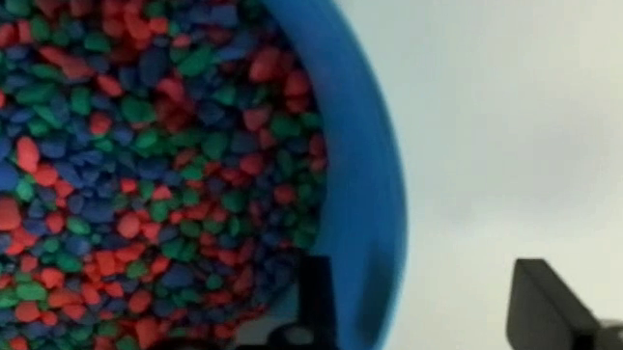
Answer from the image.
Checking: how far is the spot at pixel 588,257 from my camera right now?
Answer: 8.0 inches.
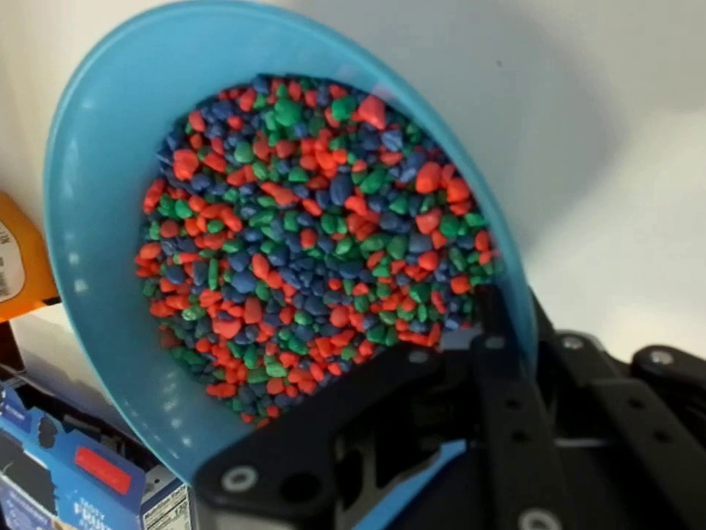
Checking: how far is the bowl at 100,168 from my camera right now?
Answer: 8.6 inches.
